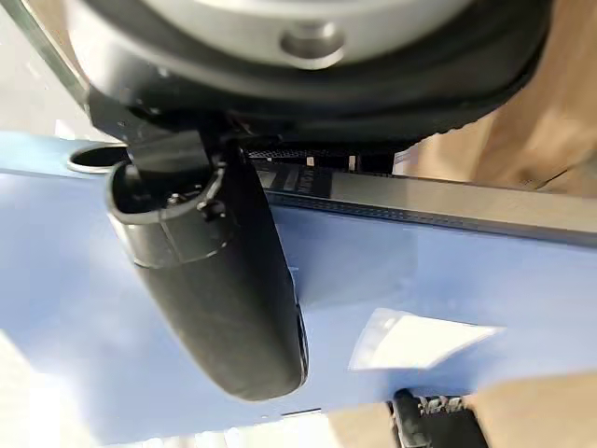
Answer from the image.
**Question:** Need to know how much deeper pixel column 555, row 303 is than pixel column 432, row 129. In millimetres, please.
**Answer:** 58 mm

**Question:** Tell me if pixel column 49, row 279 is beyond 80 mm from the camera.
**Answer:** yes

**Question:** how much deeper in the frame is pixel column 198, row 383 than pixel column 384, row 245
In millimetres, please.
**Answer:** 50 mm

